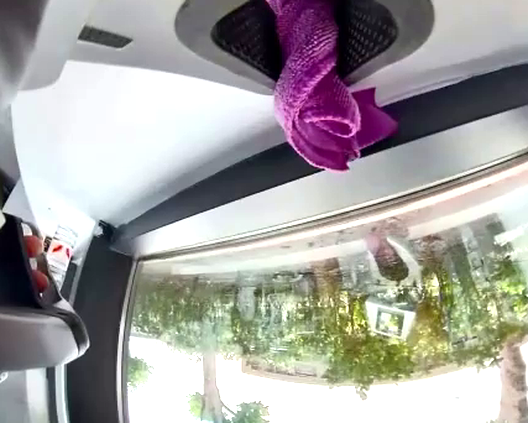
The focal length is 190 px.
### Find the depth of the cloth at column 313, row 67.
6.1 cm

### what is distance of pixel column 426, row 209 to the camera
14.4 cm

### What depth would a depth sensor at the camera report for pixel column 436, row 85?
8.8 cm

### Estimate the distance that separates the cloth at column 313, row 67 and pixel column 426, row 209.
17.8 cm

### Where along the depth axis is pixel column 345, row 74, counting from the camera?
6.4 cm

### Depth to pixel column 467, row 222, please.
11.5 cm

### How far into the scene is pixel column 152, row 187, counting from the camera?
27.1 cm

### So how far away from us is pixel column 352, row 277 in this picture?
17.5 cm

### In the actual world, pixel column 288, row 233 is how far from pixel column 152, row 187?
21.0 cm

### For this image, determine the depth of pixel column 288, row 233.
22.7 cm

